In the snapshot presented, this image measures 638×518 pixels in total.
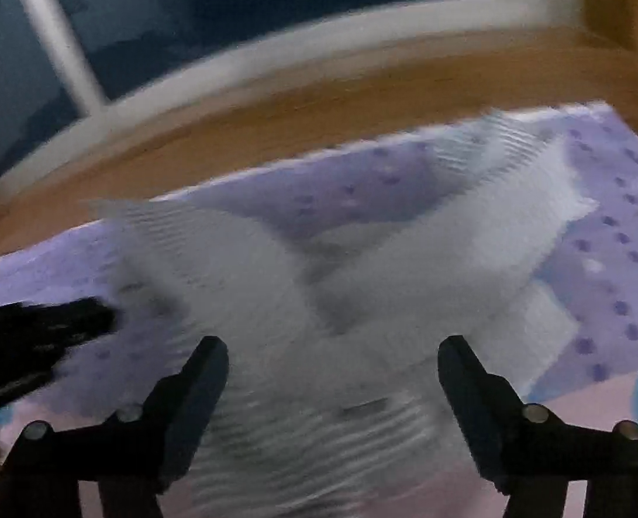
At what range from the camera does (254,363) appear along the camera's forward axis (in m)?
0.217

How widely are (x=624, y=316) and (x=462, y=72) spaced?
0.262m

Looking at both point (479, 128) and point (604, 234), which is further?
point (479, 128)

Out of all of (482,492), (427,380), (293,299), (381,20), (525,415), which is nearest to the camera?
(525,415)

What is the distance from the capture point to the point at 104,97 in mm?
457

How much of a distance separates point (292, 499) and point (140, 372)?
163mm

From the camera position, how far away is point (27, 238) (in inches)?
21.03

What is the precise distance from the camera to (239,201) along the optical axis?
14.19 inches

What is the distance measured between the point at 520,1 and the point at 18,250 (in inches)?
36.15

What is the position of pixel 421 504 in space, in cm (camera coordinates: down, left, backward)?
(11.9, -4.9, -13.8)

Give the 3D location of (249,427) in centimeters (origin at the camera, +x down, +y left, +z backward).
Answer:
(9.9, 4.1, -19.2)

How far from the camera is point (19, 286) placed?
0.415 metres

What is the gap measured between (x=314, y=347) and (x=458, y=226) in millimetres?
117

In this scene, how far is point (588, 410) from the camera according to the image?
13.9cm

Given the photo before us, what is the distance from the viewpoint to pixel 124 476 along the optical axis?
0.052 metres

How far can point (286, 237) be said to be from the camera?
30.3cm

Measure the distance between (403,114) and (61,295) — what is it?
45.1 centimetres

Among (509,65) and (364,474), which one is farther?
(509,65)

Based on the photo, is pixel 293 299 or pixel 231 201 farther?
pixel 231 201

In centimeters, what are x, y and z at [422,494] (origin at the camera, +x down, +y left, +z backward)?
(11.5, -4.9, -14.1)

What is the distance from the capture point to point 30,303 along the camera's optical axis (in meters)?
0.375

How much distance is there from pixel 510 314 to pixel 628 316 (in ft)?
0.278

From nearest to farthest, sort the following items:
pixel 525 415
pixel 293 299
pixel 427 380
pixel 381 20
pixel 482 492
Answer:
1. pixel 525 415
2. pixel 482 492
3. pixel 427 380
4. pixel 293 299
5. pixel 381 20
